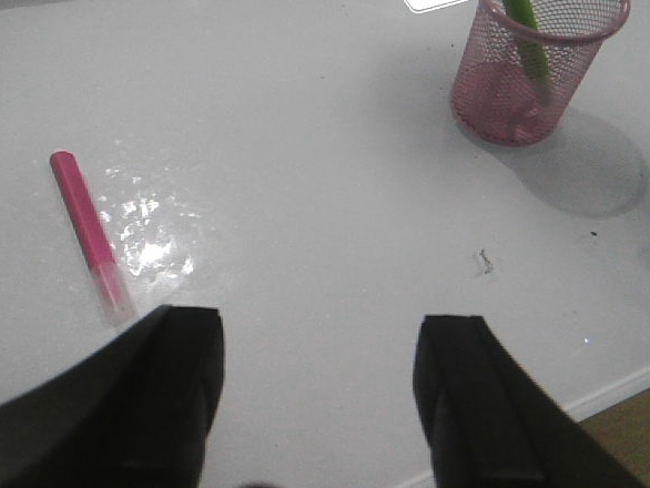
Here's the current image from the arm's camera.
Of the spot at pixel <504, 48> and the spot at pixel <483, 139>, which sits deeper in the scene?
The spot at pixel <483, 139> lies farther out.
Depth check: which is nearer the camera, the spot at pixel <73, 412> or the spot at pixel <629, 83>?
The spot at pixel <73, 412> is the nearer one.
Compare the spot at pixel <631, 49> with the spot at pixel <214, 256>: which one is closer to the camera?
The spot at pixel <214, 256> is closer.
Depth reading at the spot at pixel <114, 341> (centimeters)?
The spot at pixel <114, 341> sits about 9.7 centimeters away.
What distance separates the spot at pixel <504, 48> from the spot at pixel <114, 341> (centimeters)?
It's about 29.7 centimeters.
